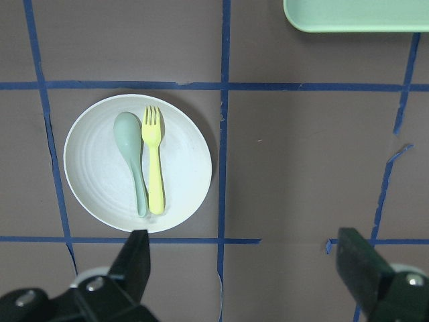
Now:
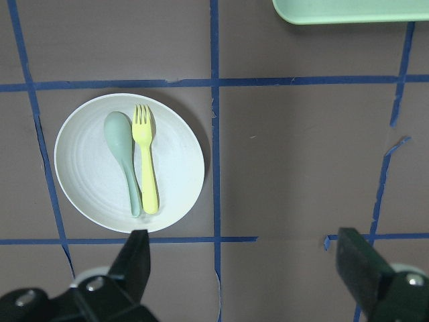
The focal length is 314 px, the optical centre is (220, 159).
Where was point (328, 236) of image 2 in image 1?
[330, 240]
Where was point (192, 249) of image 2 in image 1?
[196, 250]
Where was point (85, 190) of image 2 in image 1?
[92, 189]
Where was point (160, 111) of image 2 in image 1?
[170, 113]
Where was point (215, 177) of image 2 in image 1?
[221, 179]
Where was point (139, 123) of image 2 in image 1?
[148, 124]
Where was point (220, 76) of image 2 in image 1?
[229, 80]
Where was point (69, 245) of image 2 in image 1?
[73, 244]
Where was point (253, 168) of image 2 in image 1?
[259, 171]
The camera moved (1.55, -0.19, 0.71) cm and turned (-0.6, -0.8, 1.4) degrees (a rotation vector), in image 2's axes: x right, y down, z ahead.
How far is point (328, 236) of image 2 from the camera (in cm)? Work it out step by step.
Same point in image 1: (330, 240)
Lens distortion: small
Without the rotation = (330, 240) rotated by (0.6, 0.8, -1.4) degrees = (337, 234)
Shift in x = 337 - 328 = 9 px, too small to triangulate
Depth by eye: about 48.0 cm
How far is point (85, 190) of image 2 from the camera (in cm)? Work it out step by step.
Same point in image 1: (92, 189)
Lens distortion: small
Without the rotation = (92, 189) rotated by (0.6, 0.8, -1.4) degrees = (98, 189)
Shift in x = 98 - 85 = 13 px
Pixels from centre = 98 - 220 = -122 px
Depth = (focal length * move right - pixels from centre * move ahead) / shift = (314 * 1.55 - (-122) * 0.71) / 13 = (486.7 - (-86.62)) / 13 = 573.32 / 13 = 44.1 cm
